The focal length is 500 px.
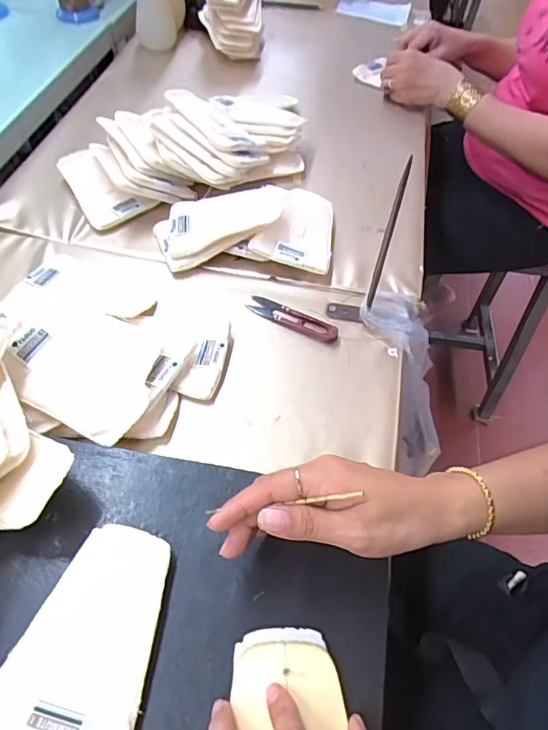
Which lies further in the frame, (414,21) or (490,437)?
(490,437)

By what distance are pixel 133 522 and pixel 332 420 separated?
0.186 m

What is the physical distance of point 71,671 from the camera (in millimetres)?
303

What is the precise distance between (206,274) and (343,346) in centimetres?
17.5

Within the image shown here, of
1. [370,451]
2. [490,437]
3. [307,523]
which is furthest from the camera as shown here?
[490,437]

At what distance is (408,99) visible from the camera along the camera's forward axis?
779 millimetres

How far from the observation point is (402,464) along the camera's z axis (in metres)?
0.680

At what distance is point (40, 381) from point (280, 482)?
0.774ft

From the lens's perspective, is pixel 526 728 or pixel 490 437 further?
pixel 490 437

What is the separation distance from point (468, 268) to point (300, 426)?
24.06 inches

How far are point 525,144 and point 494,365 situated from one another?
0.695 metres

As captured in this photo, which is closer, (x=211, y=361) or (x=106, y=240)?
(x=211, y=361)

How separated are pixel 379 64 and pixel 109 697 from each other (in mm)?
912

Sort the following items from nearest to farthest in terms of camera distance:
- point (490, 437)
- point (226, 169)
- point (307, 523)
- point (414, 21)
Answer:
point (307, 523), point (226, 169), point (414, 21), point (490, 437)

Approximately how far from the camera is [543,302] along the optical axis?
1.023 metres

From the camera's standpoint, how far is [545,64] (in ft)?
2.304

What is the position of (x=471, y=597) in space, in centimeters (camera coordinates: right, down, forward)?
(17.3, 20.4, 43.9)

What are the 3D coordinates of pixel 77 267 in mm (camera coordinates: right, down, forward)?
(-210, -104, 533)

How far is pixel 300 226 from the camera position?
561mm

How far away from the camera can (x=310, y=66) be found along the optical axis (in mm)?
878

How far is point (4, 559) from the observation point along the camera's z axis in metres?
0.341

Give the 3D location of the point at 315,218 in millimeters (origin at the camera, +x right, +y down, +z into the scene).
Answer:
(47, -169, 577)

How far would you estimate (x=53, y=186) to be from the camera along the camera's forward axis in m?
0.607
